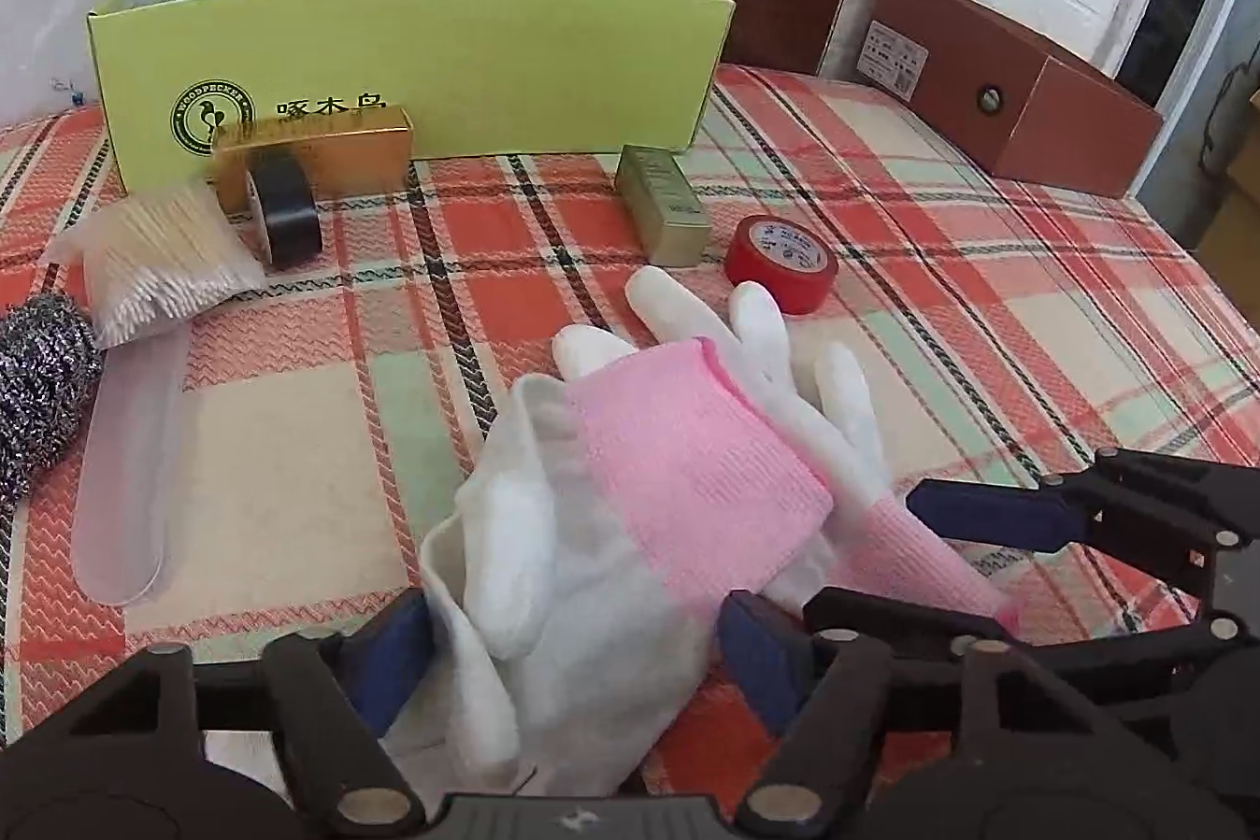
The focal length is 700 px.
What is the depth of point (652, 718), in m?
0.145
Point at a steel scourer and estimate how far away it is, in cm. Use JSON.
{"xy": [18, 401], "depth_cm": 14.1}
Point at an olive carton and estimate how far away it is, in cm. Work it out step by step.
Position in the image: (663, 214)
Endpoints: (630, 218), (693, 191)
Size in pixels = sqrt((693 - 630)^2 + (218 - 191)^2) = 69 px
Real size ≈ 2.8 cm
Distance = focal length * real size / size in pixels = 700 * 2.8 / 69 = 28.4 cm
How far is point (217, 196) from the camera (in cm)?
23.8
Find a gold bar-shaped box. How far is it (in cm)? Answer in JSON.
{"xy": [336, 149], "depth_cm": 24.5}
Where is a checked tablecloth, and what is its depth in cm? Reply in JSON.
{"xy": [364, 457], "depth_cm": 18.8}
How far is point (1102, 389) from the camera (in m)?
0.297
